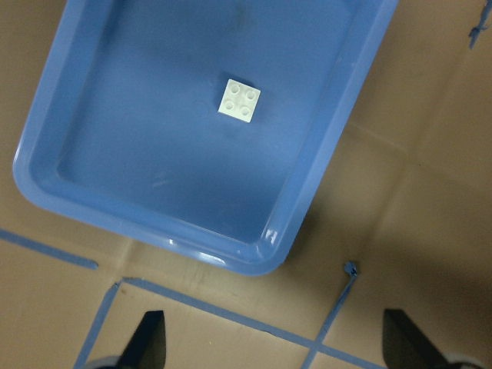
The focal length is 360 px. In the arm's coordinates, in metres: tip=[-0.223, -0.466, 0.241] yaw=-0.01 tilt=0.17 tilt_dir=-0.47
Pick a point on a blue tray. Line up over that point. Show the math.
Blue tray: at (128, 151)
Going straight down, the gripper lands at: (226, 198)
Offset right in the image ≈ -0.103 m
Offset up in the image ≈ 0.055 m
Image right, in the arm's axes = (cos(yaw), sin(yaw)) = (cos(-0.01), sin(-0.01)) = (1.000, -0.010)
Image up, in the arm's axes = (-sin(yaw), cos(yaw)) = (0.010, 1.000)
Move = offset right × image right + offset up × image up = -0.103 × (1.000, -0.010) + 0.055 × (0.010, 1.000) = (-0.102, 0.056) m
New position = tip + move = (-0.223, -0.466) + (-0.102, 0.056) = (-0.325, -0.410) m
Distance to move = √((-0.102)² + 0.056²) = 0.116 m
Already lined up (within 0.02 m)? 0.116 ≥ 0.02, so no
